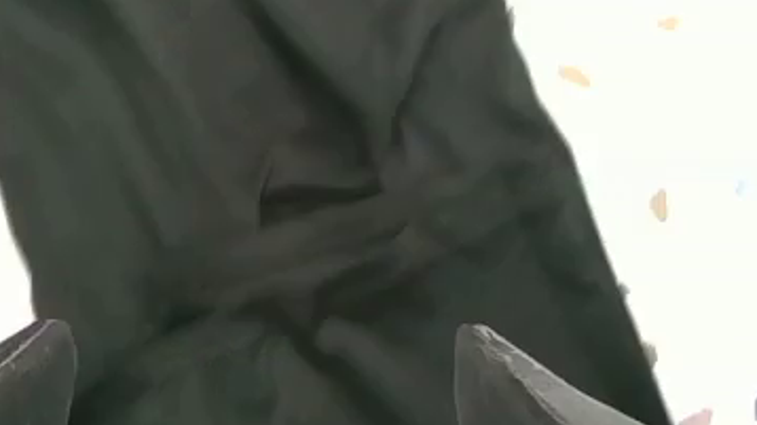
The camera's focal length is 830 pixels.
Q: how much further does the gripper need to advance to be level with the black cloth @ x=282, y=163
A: 144 mm.
